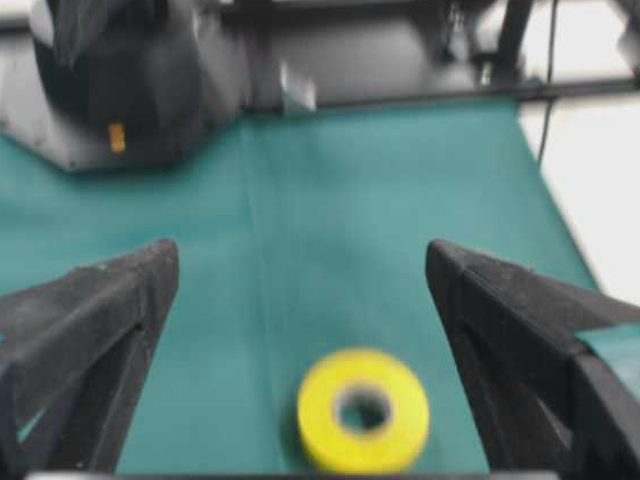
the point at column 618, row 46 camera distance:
69.9 centimetres
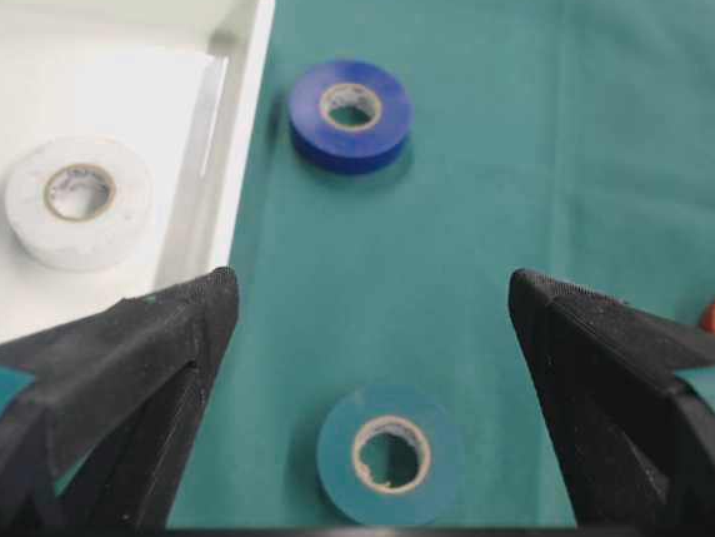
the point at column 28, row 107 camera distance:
47.5 centimetres
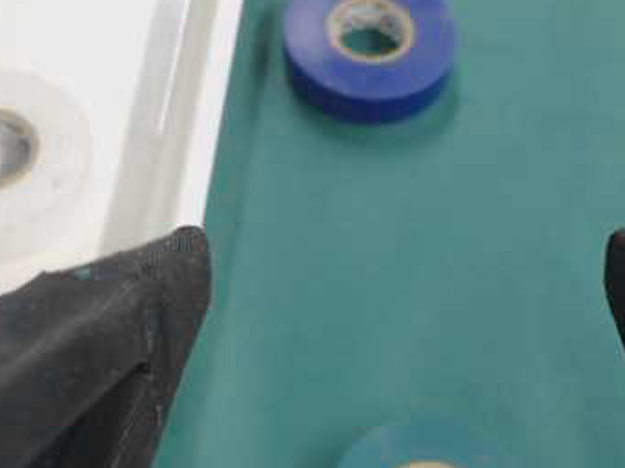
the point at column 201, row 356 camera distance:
43.5 centimetres
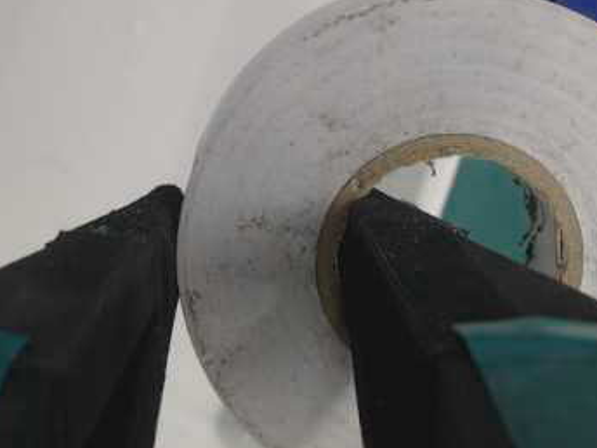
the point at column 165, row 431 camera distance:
38.2 centimetres
